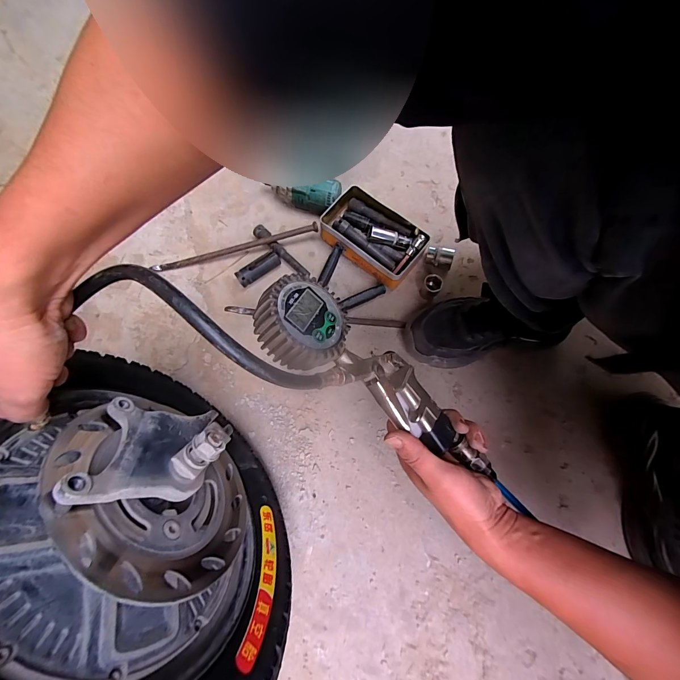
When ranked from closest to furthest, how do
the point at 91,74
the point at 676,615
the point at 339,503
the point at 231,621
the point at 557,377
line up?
the point at 91,74, the point at 676,615, the point at 231,621, the point at 339,503, the point at 557,377

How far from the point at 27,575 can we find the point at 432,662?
1.509 ft

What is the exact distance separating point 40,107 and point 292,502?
0.896 meters

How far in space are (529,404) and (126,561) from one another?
539 millimetres

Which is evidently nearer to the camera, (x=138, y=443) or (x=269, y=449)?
(x=138, y=443)

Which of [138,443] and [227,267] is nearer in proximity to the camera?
[138,443]

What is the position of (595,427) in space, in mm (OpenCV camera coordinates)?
(396, 136, 508)

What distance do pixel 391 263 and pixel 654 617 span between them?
48.8 cm

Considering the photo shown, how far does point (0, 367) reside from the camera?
195 millimetres

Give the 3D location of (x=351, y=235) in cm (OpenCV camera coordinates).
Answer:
(1.9, -17.8, 55.8)

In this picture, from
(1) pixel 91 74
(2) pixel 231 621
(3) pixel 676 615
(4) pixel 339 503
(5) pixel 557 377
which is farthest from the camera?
(5) pixel 557 377

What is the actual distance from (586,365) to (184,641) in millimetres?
619

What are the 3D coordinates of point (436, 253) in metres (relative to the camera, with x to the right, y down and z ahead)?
(0.165, -0.149, 0.563)

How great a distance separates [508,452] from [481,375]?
0.396 ft

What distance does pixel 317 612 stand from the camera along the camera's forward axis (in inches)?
17.06

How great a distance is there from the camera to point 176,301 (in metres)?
0.194

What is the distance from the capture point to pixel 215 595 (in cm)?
29.9

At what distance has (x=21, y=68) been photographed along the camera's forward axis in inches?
26.70

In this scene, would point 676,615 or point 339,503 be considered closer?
point 676,615

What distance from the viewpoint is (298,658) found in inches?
16.39

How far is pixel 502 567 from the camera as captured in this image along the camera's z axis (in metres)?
0.264

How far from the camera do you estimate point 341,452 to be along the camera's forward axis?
0.493 m

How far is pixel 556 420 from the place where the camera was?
1.688ft
